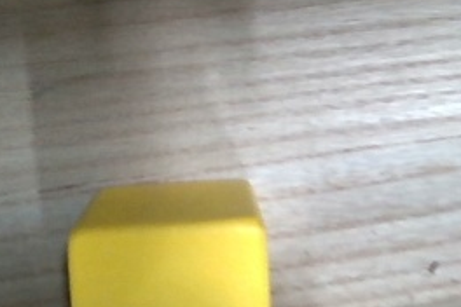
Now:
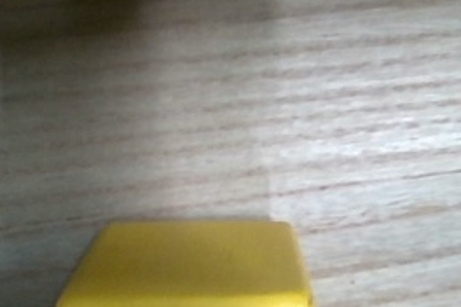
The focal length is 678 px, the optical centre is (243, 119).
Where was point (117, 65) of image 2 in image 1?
[174, 48]
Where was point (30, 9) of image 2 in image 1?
[102, 3]
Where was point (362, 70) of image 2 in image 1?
[379, 50]
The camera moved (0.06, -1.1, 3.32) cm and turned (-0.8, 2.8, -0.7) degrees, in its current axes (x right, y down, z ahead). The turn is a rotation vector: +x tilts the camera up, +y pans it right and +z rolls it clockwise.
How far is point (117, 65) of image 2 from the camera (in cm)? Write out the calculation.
In image 1: (174, 48)
Lens distortion: small
With the camera's turn undone = (174, 48) rotated by (0.8, -2.8, 0.7) degrees = (141, 37)
Disparity in y = 37 − 65 = -28 px
Pixels from centre = 37 − 119 = -82 px
Depth = (focal length × move down − pixels from centre × move ahead) ÷ disparity = (678 × (-1.1) − (-82) × 3.32) ÷ (-28) = (-745.8 − (-272.24)) ÷ (-28) = -473.56 ÷ (-28) = 16.9 cm
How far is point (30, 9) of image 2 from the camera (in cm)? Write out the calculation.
In image 1: (102, 3)
Lens distortion: small
With the camera's turn undone = (102, 3) rotated by (0.8, -2.8, 0.7) degrees = (68, -10)
Disparity in x = 68 − 30 = 38 px
Pixels from centre = 68 − 243 = -175 px
Depth = (focal length × move right − pixels from centre × move ahead) ÷ disparity = (678 × 0.06 − (-175) × 3.32) ÷ 38 = (40.68 − (-581)) ÷ 38 = 621.68 ÷ 38 = 16.4 cm
